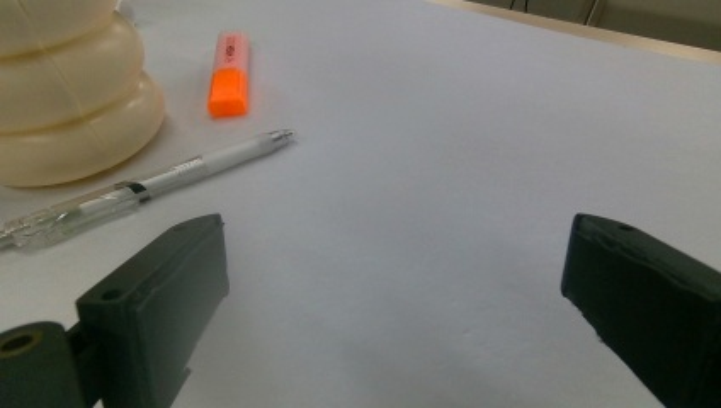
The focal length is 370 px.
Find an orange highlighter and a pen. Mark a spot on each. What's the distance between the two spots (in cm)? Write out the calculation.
Orange highlighter: at (228, 82), depth ≈ 24.4 cm
Pen: at (46, 226), depth ≈ 16.9 cm
Difference in the image plane ≈ 10.8 cm
Depth difference = 24.4 − 16.9 = 7.5 cm
Total distance = √(difference in the image plane² + depth difference²) = √(10.8² + 7.5²) = 13.1 cm
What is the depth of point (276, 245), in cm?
16.4
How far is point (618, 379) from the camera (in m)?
0.124
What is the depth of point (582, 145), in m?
0.218
